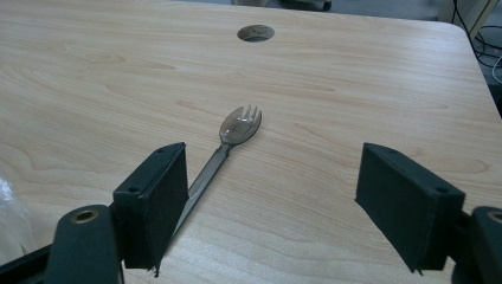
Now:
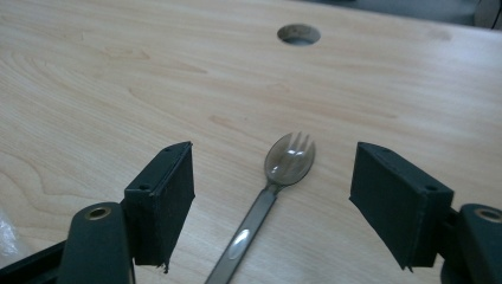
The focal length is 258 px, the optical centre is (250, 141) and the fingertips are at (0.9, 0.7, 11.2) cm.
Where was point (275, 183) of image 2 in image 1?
[227, 144]
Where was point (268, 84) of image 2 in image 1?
[227, 73]
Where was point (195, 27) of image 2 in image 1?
[166, 34]
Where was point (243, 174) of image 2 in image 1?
[203, 141]
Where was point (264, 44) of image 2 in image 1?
[225, 42]
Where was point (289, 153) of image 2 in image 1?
[241, 121]
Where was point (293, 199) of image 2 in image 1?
[242, 155]
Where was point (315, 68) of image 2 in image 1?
[268, 58]
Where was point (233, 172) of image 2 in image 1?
[195, 140]
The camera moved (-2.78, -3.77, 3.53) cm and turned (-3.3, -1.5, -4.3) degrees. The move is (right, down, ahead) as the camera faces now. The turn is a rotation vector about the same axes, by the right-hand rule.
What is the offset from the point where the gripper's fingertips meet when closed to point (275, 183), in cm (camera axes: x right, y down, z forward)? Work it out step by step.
Match in image 1: (227, 144)
Lens distortion: small
With the camera's turn undone = (227, 144) rotated by (3.3, 1.5, 4.3) degrees = (234, 128)
Parallax in y = 128 - 183 = -55 px
Pixels from centre = 128 - 141 = -13 px
Depth = (focal length · move down - pixels from centre · move ahead) / parallax = (258 · (-3.77) - (-13) · 3.53) / (-55) = (-972.66 - (-45.89)) / (-55) = -926.77 / (-55) = 16.9 cm
Right of the camera = (x - centre x) · depth / focal length = (275 - 250) · 16.9 / 258 = 1.6 cm
Down from the camera = (y - centre y) · depth / focal length = (183 - 141) · 16.9 / 258 = 2.8 cm
From the fingertips = (right, down, depth) - fingertips = (1.6, 2.8, 16.9) - (0.9, 0.7, 11.2) = (0.7, 2.1, 5.7) cm
Between the fingers? no
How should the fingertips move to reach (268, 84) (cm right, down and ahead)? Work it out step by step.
Match in image 1: (227, 73)
Lens distortion: small
With the camera's turn undone = (227, 73) rotated by (3.3, 1.5, 4.3) degrees = (239, 56)
Parallax in x = 239 - 268 = -29 px
Pixels from centre = 239 - 250 = -11 px
Depth = (focal length · move right - pixels from centre · move ahead) / parallax = (258 · (-2.78) - (-11) · 3.53) / (-29) = (-717.24 - (-38.83)) / (-29) = -678.41 / (-29) = 23.4 cm
Right of the camera = (x - centre x) · depth / focal length = (268 - 250) · 23.4 / 258 = 1.6 cm
Down from the camera = (y - centre y) · depth / focal length = (84 - 141) · 23.4 / 258 = -5.2 cm
From the fingertips = (right, down, depth) - fingertips = (1.6, -5.2, 23.4) - (0.9, 0.7, 11.2) = (0.7, -5.9, 12.2) cm
Between the fingers? no
